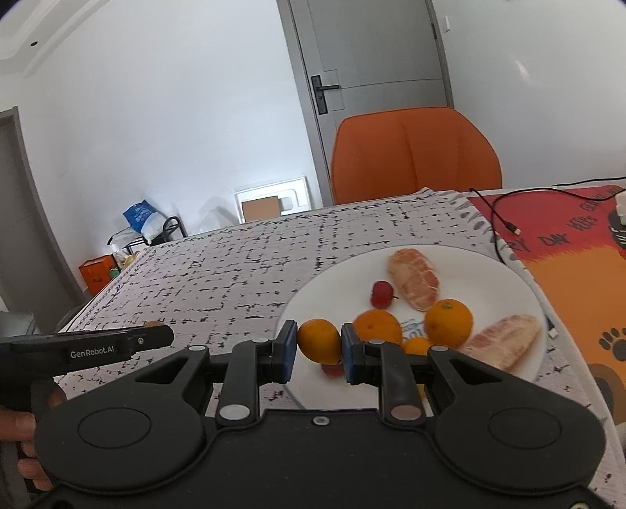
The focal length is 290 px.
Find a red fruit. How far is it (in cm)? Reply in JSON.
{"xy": [381, 293], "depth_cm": 25.8}
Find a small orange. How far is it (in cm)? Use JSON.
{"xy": [318, 340], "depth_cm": 12.3}
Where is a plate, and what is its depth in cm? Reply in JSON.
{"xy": [508, 274], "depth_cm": 21.2}
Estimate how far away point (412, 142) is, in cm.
74.2
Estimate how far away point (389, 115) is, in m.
0.75
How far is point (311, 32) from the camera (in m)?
1.28
